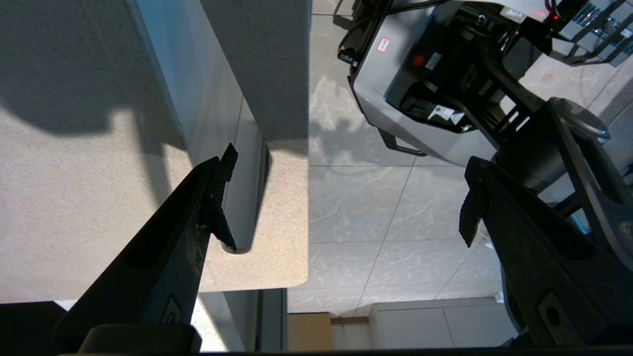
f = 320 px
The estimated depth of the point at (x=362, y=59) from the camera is 0.713 metres.
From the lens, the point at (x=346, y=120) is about 1.119 metres away.
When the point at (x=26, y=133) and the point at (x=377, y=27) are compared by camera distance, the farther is the point at (x=377, y=27).
